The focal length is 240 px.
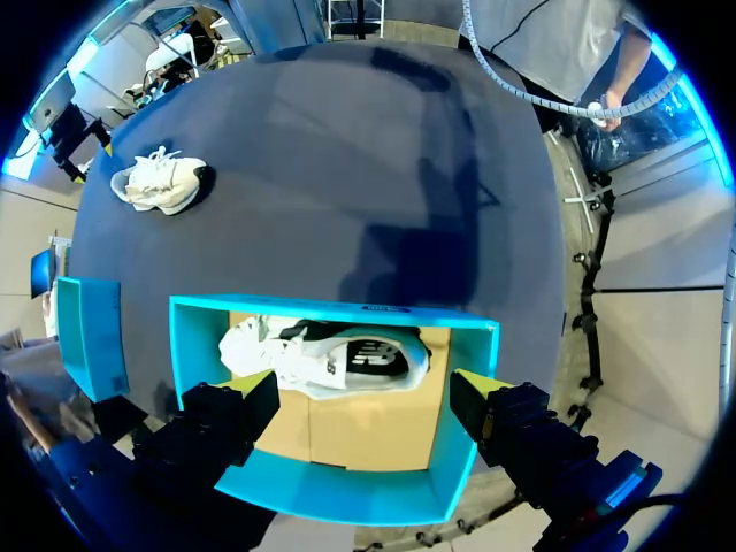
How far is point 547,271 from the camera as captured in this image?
348 millimetres

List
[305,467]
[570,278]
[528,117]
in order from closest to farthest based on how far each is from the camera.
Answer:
1. [305,467]
2. [528,117]
3. [570,278]

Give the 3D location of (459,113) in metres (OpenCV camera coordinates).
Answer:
(0.181, -0.327, 0.365)

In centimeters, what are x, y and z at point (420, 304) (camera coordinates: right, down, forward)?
(8.0, 3.4, 35.4)

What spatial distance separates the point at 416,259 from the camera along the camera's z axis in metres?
0.357

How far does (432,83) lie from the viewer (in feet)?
1.215

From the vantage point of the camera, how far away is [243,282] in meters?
0.367

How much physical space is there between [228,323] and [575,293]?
1.690m

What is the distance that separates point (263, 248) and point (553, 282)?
50.9 cm

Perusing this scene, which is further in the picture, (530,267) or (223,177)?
(223,177)

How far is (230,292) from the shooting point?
0.367 metres

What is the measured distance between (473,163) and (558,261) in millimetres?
239

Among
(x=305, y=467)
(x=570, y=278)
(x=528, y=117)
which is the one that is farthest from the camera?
(x=570, y=278)

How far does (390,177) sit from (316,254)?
6.67 inches

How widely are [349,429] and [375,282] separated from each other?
0.244m

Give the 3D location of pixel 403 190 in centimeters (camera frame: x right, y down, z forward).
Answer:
(5.8, -14.3, 36.3)

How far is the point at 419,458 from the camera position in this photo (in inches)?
13.23

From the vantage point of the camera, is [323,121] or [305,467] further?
[323,121]

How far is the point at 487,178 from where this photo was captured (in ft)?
1.176

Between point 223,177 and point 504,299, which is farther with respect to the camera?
point 223,177

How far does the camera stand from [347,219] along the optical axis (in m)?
0.364

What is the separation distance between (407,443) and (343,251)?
13.15 inches

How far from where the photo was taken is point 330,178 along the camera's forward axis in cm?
36.8
